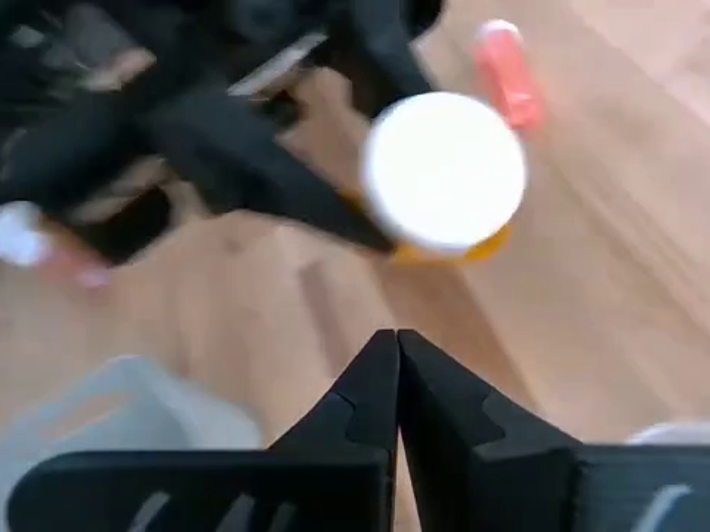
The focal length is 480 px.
Input: I want to know how far the surface at (664, 240) is from the camera. I need it in cm.
Output: 21.1 cm
Input: How far does the camera sit from the surface at (339, 203), in cm?
Output: 14.8 cm
Input: distance camera the surface at (342, 49)
I need it in cm.
Output: 17.2 cm
Input: does the surface at (85, 124) exceed 6 cm in distance from the camera
Write 1 for yes and 0 for no.
Output: 1
Input: What's the distance between the surface at (518, 138) and the surface at (682, 392), in cm?
Output: 14.9 cm
Input: Tell me if the surface at (518, 138) is nearer to the camera than 19 cm. Write 1 for yes and 0 for no.
Output: 0
